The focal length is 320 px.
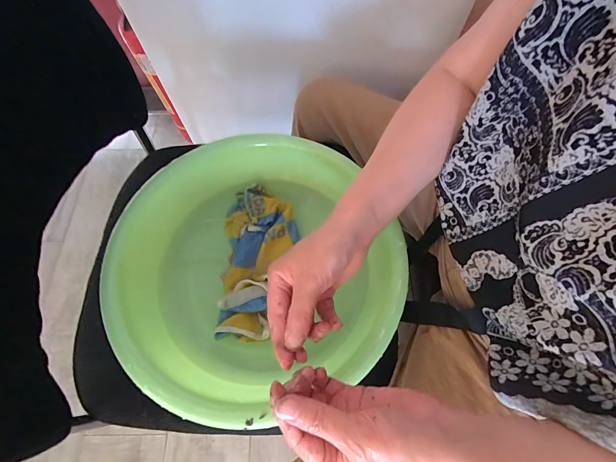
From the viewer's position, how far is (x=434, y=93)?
312 millimetres

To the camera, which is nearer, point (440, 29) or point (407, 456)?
point (407, 456)

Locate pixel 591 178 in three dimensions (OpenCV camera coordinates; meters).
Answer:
(0.180, -0.033, 0.203)

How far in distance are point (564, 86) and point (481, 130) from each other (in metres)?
0.06

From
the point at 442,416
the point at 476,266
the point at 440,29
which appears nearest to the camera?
the point at 442,416

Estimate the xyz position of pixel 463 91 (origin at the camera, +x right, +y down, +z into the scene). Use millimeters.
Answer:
(143, -129, 294)

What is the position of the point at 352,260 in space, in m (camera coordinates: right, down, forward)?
(0.040, 0.027, 0.287)

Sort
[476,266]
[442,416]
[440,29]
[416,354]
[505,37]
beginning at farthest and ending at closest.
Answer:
1. [440,29]
2. [416,354]
3. [476,266]
4. [505,37]
5. [442,416]

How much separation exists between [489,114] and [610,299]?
15.8 cm

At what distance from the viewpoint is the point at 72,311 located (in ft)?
2.90

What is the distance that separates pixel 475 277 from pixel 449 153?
0.13m

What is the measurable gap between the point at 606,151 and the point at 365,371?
25.9 centimetres

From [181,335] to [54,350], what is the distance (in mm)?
712

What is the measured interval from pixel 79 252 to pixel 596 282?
121.5cm

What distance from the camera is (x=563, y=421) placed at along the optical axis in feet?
0.76

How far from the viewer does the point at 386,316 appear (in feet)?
1.12

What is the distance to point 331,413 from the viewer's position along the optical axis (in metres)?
0.21

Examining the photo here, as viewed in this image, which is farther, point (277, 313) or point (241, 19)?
point (241, 19)

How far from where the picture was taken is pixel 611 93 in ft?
0.58

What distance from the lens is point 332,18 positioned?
0.77m

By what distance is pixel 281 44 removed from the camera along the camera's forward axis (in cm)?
71.8

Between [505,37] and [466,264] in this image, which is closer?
[505,37]

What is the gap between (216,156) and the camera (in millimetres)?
435
